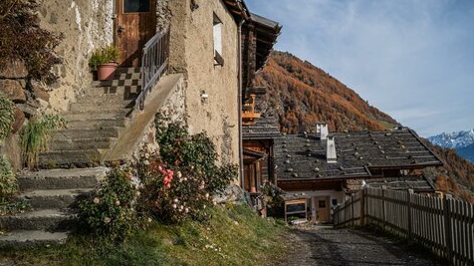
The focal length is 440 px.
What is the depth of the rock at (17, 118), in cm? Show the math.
Opposite edges: (18, 107), (14, 133)
Real size ≈ 36.4 cm
Size in pixels = sqrt((18 - 14)^2 + (133 - 107)^2) = 26 px
Distance = focal length * real size / size in pixels = 440 * 36.4 / 26 = 616.0 cm
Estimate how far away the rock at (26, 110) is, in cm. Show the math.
Opposite edges: (15, 104), (35, 114)
Real size ≈ 33.4 cm
Size in pixels = sqrt((35 - 15)^2 + (114 - 104)^2) = 22 px
Distance = focal length * real size / size in pixels = 440 * 33.4 / 22 = 668.0 cm
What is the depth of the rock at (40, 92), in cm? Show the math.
Opposite edges: (35, 81), (35, 99)
Real size ≈ 28.0 cm
Size in pixels = 99 - 81 = 18 px
Distance = focal length * real size / size in pixels = 440 * 28.0 / 18 = 684.4 cm
